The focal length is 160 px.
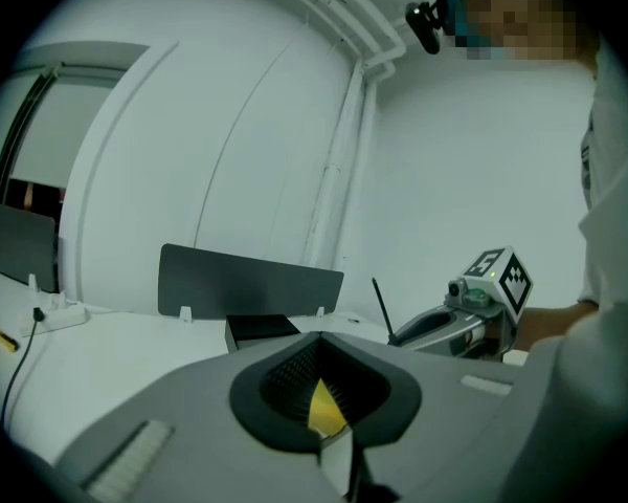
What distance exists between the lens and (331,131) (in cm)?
82.5

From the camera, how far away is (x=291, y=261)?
79.8 cm

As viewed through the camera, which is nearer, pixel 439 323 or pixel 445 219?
pixel 439 323

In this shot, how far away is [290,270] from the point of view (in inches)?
25.39

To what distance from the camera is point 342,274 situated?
842 mm

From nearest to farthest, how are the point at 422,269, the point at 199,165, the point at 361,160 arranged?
the point at 199,165 → the point at 422,269 → the point at 361,160

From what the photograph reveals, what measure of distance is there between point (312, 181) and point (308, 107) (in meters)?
0.448

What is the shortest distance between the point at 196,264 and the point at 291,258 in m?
0.444

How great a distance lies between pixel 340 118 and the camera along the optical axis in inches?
32.05

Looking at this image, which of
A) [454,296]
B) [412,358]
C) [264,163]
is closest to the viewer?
[412,358]

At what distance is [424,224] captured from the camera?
757mm

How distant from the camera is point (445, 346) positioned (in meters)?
0.117

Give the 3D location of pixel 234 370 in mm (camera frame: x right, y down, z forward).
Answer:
(-31, 46, 49)

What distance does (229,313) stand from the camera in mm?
521

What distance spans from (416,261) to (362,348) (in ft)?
2.823

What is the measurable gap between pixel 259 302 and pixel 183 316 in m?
0.274

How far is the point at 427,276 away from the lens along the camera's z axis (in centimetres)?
70.3

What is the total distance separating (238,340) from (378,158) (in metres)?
1.353

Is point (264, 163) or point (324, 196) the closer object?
point (264, 163)

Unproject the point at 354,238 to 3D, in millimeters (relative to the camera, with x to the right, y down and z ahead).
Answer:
(253, -83, 970)

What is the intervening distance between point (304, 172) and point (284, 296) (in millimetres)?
612

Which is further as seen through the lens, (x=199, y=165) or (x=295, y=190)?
(x=295, y=190)

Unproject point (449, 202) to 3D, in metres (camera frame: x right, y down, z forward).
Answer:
(0.729, -0.267, 0.673)
